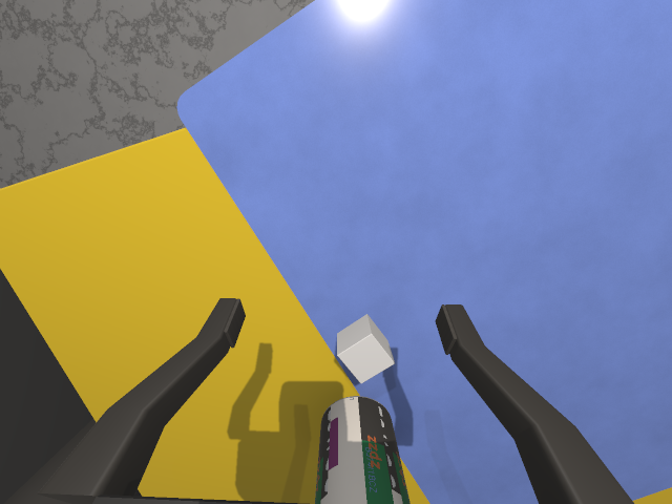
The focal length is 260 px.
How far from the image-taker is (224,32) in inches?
27.15

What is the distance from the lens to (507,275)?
21.2 centimetres

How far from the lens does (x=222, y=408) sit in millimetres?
249

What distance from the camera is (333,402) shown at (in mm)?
245

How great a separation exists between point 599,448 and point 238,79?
1.474 feet

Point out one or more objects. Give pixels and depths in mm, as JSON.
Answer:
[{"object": "can", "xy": [359, 456], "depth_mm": 185}, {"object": "cube", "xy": [363, 349], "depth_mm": 195}]

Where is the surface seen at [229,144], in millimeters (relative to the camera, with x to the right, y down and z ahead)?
(-77, -78, 191)

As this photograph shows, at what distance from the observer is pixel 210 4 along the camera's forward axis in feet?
2.216

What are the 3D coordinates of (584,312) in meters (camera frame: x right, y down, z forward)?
(0.206, 0.050, 0.219)

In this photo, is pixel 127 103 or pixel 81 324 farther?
pixel 127 103

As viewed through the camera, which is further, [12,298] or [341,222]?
[12,298]

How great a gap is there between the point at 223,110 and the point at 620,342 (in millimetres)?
370

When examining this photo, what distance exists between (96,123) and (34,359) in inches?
26.17

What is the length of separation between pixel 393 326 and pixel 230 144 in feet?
0.627

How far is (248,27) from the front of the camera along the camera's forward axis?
68.7cm

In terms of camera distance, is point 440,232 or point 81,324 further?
point 81,324

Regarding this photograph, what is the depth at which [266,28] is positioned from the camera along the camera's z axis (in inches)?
27.04

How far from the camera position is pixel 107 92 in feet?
2.390
